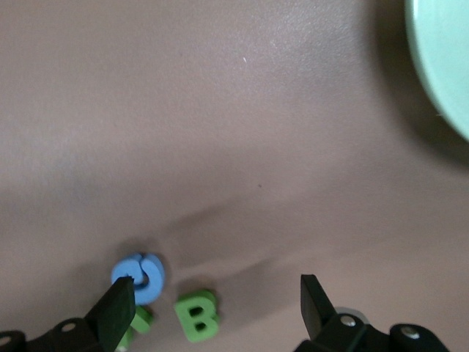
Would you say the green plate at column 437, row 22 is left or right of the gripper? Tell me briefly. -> Right.
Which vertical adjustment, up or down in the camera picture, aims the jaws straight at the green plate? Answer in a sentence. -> Nudge it up.
